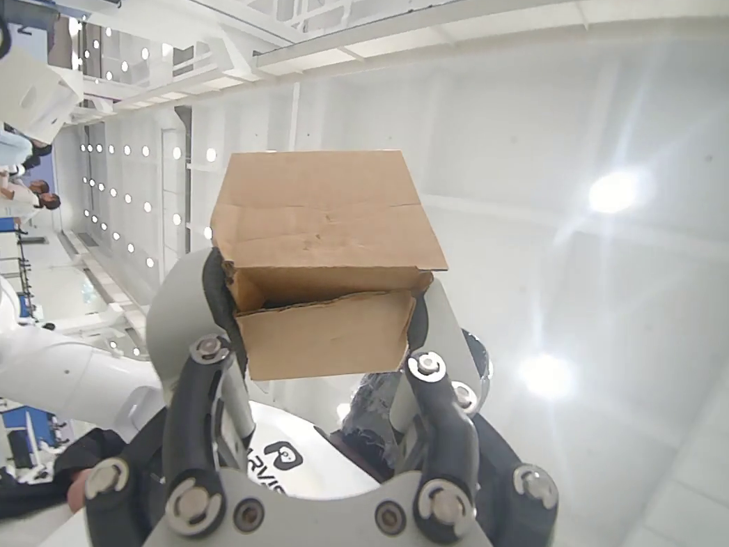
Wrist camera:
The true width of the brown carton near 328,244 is 7.2 cm.
